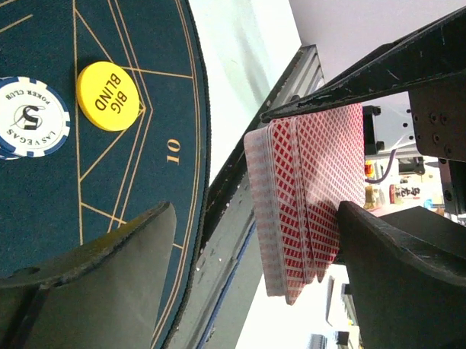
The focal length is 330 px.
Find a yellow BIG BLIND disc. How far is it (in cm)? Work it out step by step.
Pixel: (107, 90)
Edges: (91, 64), (124, 128)
Apparent size = √((124 − 91)² + (128 − 64)²) = 72 px
True size ≈ 4.9 cm
Distance = focal length × true size / apparent size = 330 × 4.9 / 72 = 22.5 cm
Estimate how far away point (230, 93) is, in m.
0.41
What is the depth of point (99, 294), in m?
0.08
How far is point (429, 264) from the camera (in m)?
0.07
